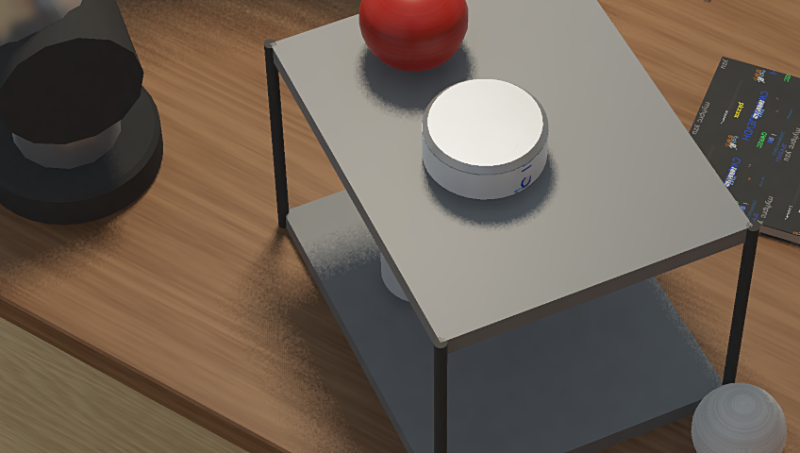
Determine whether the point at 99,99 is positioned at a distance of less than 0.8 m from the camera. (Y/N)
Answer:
N.
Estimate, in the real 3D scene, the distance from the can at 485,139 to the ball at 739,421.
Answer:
Around 0.27 m.
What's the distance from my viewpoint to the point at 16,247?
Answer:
Around 1.91 m.
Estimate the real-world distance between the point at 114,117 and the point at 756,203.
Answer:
Around 0.49 m.
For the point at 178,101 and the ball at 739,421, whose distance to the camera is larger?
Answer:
The point at 178,101.
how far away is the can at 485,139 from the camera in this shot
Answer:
Around 1.66 m.
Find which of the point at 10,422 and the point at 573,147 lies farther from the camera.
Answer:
The point at 10,422.
